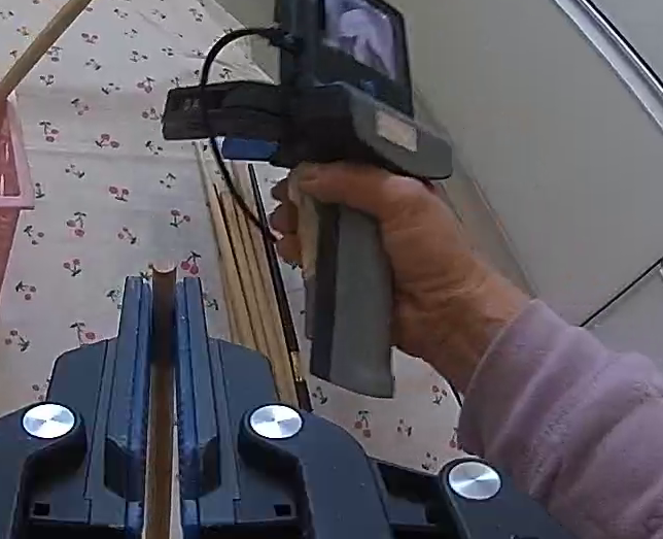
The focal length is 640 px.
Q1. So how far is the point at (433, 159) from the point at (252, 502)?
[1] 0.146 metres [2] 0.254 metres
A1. [2] 0.254 metres

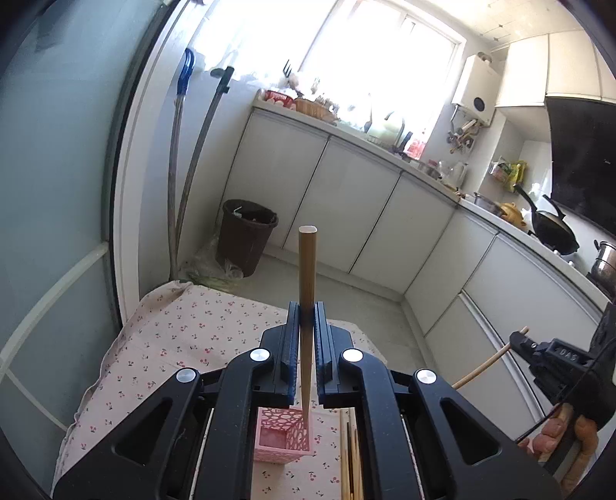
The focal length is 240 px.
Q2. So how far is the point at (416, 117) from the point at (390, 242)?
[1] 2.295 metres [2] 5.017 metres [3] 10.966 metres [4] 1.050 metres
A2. [4] 1.050 metres

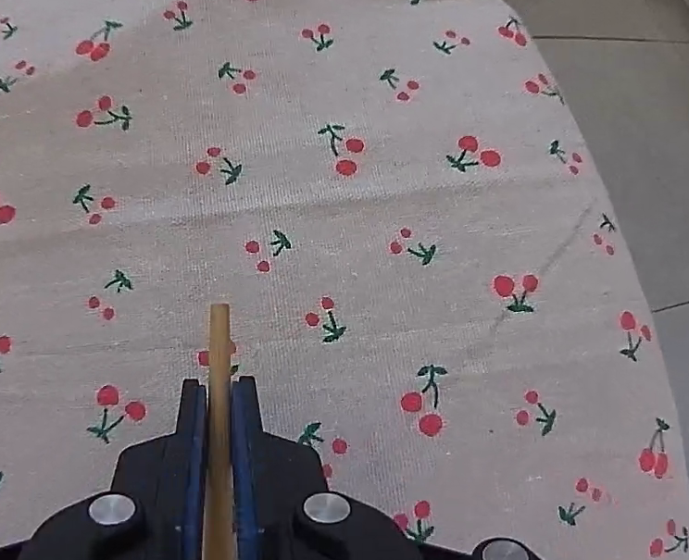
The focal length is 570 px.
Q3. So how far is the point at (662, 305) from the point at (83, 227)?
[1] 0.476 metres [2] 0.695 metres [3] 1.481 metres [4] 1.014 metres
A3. [1] 0.476 metres

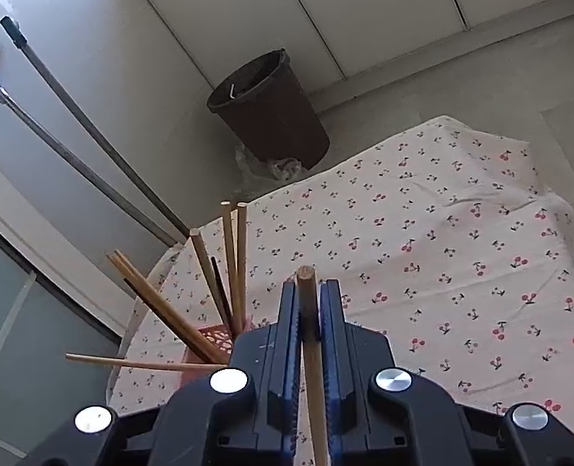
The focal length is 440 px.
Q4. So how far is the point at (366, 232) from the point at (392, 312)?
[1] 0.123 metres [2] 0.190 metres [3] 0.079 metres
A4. [1] 0.123 metres

